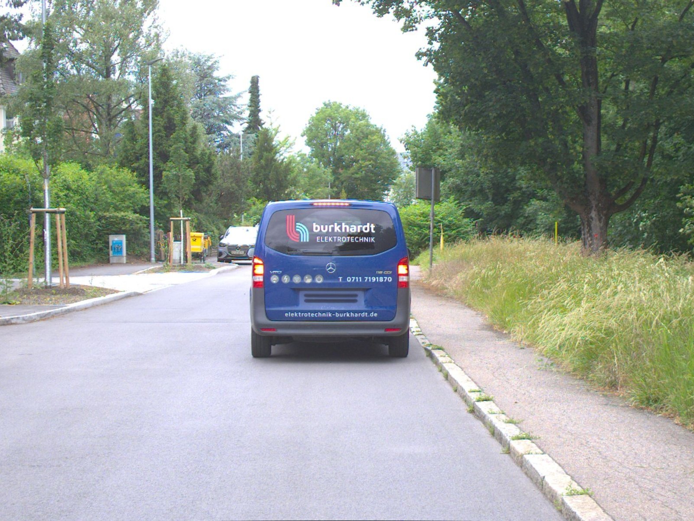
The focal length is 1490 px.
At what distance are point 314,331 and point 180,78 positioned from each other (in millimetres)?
48906

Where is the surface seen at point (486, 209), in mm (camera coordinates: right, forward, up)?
(6852, 73388, 2480)

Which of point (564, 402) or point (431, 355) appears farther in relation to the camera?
point (431, 355)

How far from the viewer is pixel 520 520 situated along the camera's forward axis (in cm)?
786

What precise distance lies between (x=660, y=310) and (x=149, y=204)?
4958 centimetres

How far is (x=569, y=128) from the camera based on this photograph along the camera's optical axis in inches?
1493

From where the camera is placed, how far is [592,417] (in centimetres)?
1139

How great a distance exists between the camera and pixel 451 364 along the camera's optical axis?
52.8ft

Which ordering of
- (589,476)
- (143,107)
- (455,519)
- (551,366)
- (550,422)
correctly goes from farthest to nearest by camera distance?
1. (143,107)
2. (551,366)
3. (550,422)
4. (589,476)
5. (455,519)

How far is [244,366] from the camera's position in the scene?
16.6 m

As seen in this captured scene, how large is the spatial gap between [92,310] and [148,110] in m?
47.4

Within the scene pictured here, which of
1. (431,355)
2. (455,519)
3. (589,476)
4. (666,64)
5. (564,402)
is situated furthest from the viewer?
(666,64)

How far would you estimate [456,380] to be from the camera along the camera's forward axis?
1500 cm

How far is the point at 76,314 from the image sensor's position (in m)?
25.9

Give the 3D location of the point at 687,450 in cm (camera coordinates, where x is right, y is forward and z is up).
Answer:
(224, 977, -124)

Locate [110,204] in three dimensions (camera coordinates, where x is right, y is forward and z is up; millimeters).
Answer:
(-9118, 57276, 2156)

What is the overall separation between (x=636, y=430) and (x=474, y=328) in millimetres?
11859

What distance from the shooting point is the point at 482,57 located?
37.9 meters

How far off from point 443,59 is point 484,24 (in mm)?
4041

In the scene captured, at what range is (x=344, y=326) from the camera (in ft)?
53.4

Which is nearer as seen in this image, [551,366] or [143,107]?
[551,366]

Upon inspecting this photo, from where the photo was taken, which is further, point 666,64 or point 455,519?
point 666,64

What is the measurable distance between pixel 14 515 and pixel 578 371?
8.19 metres
